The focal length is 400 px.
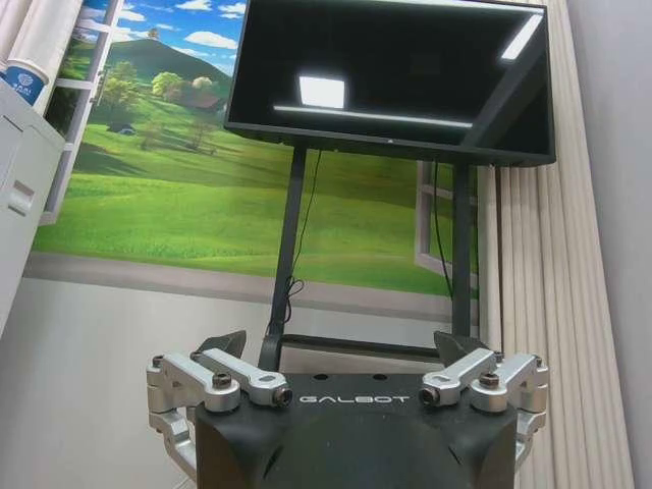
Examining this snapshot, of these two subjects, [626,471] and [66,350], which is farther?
[66,350]

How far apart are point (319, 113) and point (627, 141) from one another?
915 millimetres

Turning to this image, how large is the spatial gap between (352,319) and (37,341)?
0.924 metres

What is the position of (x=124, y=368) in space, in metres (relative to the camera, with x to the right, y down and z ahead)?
(-0.562, 0.346, 1.136)

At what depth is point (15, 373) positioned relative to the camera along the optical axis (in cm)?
111.5

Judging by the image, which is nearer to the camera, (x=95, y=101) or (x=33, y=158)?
(x=33, y=158)

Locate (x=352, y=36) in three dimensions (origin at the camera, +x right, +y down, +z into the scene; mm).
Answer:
(98, -636, 1182)

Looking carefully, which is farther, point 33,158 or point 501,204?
point 501,204

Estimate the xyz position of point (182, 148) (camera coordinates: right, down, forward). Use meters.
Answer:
(-0.461, -0.336, 1.329)

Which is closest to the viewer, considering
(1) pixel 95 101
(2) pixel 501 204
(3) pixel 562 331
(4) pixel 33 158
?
(4) pixel 33 158

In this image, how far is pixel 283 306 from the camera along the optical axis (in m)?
1.091

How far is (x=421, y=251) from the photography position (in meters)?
1.280

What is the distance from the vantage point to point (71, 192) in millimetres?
1264

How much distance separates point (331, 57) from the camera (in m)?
1.166

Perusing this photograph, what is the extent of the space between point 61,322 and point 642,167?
172.3 cm

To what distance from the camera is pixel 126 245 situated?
1231 millimetres

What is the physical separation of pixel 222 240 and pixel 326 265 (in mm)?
336

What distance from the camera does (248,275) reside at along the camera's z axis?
1228mm

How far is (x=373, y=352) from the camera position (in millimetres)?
948

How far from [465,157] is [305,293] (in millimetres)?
618

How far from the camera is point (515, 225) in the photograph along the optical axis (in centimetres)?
117.3

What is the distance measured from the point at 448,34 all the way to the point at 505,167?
441mm

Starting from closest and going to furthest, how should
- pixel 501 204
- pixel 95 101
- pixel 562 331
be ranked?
1. pixel 562 331
2. pixel 501 204
3. pixel 95 101
